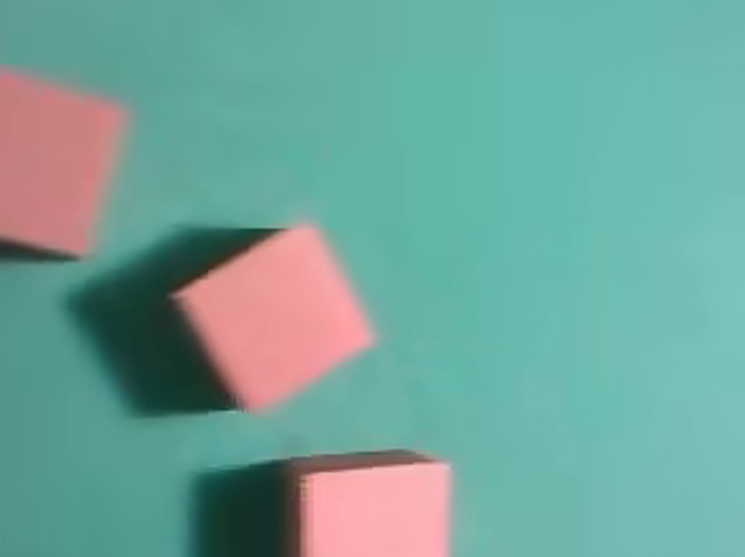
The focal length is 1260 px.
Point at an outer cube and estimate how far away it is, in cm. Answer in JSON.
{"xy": [373, 512], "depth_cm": 27.1}
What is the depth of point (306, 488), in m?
0.267
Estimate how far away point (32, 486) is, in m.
0.274
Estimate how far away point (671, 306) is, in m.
0.326
